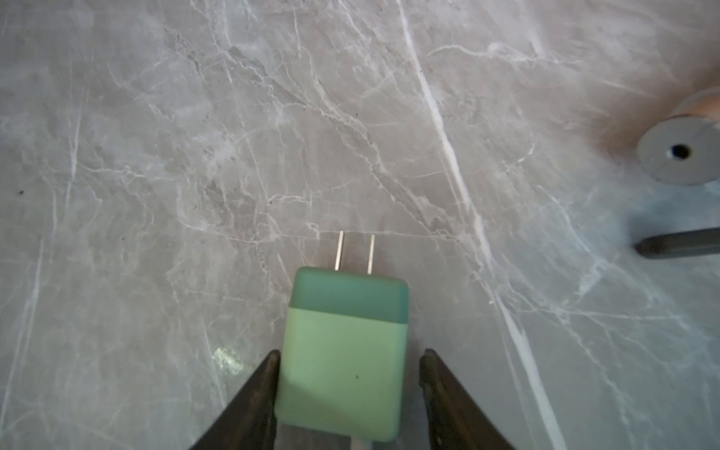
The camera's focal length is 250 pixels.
Say the move that gets the fingers lined up with the teal cube charger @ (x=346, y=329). Measure in m. Round it. Format: JSON Count right and up as positive. Answer: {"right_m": 0.00, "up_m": 0.02}
